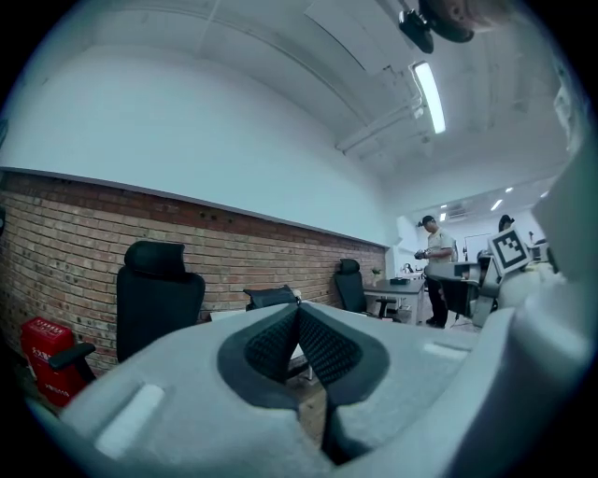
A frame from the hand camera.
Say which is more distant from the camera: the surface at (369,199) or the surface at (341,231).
The surface at (369,199).
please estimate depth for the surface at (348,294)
1.40 m.
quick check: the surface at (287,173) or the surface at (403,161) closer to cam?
The surface at (287,173).
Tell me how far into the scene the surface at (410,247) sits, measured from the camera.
3.84 m.
